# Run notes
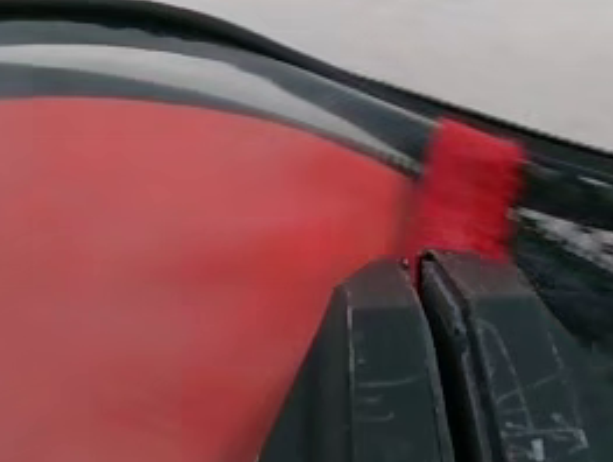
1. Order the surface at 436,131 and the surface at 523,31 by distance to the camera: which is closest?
The surface at 436,131
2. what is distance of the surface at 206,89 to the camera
5.1 in
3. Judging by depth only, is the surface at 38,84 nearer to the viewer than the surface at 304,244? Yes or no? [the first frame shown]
No
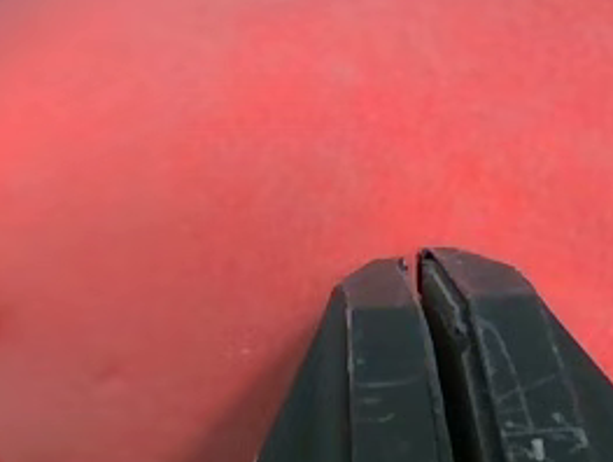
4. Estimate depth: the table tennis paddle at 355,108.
5.0 in
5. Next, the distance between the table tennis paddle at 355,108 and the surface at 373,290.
1.8 in
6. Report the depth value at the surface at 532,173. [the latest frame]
4.7 in
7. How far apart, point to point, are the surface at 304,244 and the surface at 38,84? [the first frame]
2.0 in
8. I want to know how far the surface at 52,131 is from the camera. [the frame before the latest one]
5.0 in
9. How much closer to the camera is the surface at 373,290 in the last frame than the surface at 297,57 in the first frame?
2.0 in
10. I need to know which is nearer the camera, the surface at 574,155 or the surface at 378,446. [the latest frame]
The surface at 378,446
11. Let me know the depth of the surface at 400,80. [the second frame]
5.1 in
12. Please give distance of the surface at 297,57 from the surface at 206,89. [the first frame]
0.6 in
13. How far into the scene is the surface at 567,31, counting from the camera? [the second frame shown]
5.3 in
